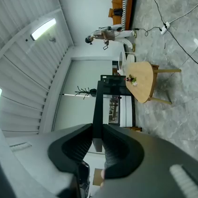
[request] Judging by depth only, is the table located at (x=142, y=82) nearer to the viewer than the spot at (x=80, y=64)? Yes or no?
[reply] Yes.
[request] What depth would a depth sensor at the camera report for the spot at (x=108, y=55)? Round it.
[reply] About 9ft.
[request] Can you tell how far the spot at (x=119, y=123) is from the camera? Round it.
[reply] About 7ft.
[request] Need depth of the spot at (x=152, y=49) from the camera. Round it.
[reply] About 3ft.
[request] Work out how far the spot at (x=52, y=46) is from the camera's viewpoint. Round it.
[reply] About 6ft.
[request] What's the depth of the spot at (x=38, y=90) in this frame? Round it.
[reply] About 6ft.
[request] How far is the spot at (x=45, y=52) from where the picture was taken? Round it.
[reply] About 6ft.
